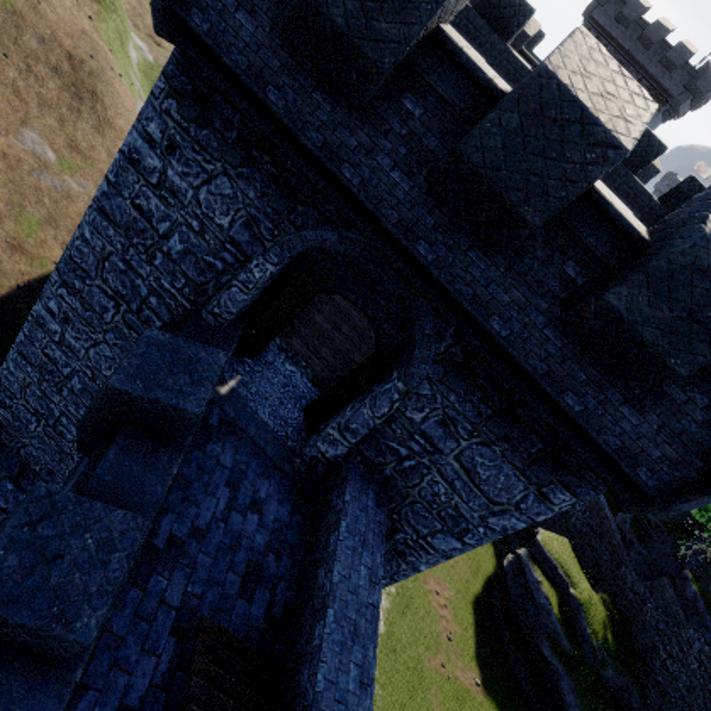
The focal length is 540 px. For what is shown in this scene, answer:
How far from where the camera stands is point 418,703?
21846 mm

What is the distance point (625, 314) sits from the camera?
684cm

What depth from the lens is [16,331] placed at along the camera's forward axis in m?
18.4

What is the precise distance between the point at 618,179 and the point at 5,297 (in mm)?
20557

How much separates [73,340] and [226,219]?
16.9 ft

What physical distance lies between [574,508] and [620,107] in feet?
96.3

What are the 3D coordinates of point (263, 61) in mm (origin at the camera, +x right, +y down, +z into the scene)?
(-1273, -4019, 7096)

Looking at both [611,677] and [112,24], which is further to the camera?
[112,24]

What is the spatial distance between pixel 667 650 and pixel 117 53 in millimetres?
43979

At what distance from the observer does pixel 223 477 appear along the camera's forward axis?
30.9 ft

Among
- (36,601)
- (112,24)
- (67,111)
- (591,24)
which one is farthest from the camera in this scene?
(591,24)

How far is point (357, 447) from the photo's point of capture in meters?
10.3

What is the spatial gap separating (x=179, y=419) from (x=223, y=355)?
1274 mm

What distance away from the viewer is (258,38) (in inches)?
274

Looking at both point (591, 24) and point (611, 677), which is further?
point (591, 24)

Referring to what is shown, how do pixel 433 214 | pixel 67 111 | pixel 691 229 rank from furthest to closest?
pixel 67 111, pixel 433 214, pixel 691 229

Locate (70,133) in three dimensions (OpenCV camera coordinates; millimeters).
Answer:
(-14695, -11450, 25797)

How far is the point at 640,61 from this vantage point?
4517cm

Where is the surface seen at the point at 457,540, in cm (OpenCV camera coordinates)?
(181, 340, 1059)

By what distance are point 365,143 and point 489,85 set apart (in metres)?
1.66

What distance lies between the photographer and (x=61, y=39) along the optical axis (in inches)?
1055

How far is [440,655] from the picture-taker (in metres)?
24.0

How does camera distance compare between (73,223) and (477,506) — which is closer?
(477,506)
